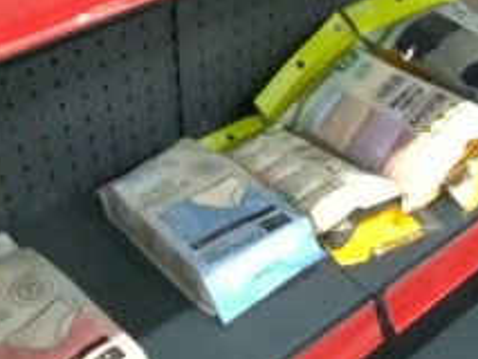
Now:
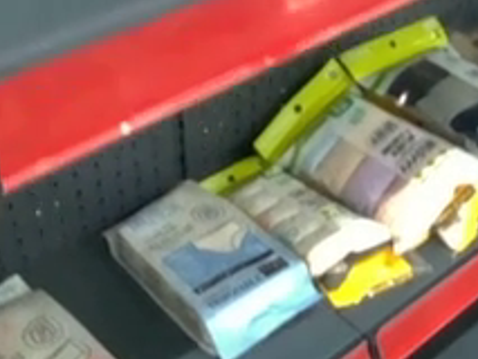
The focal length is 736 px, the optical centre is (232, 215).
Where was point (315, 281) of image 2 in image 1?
[319, 238]
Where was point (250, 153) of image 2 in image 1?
[251, 112]
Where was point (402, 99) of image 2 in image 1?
[409, 54]
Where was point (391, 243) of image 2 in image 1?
[399, 200]
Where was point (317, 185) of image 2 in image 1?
[321, 141]
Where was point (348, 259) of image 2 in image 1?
[354, 215]
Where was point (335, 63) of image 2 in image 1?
[339, 17]
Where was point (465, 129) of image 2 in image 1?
[477, 81]
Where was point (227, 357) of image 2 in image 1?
[227, 317]
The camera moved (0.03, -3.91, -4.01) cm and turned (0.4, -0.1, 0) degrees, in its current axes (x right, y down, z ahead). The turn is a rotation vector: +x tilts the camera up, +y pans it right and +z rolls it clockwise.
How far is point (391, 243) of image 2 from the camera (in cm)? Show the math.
Match in image 1: (399, 200)
Lens distortion: small
Without the rotation = (399, 200) rotated by (-0.4, 0.1, 0) degrees = (400, 205)
Disparity in y = 205 - 243 = -38 px
Pixels from centre = 205 - 215 = -10 px
Depth = (focal length * move down - pixels from centre * move ahead) / disparity = (736 * (-3.91) - (-10) * (-4.01)) / (-38) = (-2877.76 - 40.1) / (-38) = -2917.86 / (-38) = 76.8 cm
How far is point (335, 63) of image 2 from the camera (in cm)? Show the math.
Match in image 1: (339, 17)
Lens distortion: small
Without the rotation = (339, 17) rotated by (-0.4, 0.1, 0) degrees = (340, 22)
Disparity in y = 22 - 63 = -41 px
Pixels from centre = 22 - 215 = -193 px
Depth = (focal length * move down - pixels from centre * move ahead) / disparity = (736 * (-3.91) - (-193) * (-4.01)) / (-41) = (-2877.76 - 773.93) / (-41) = -3651.69 / (-41) = 89.1 cm
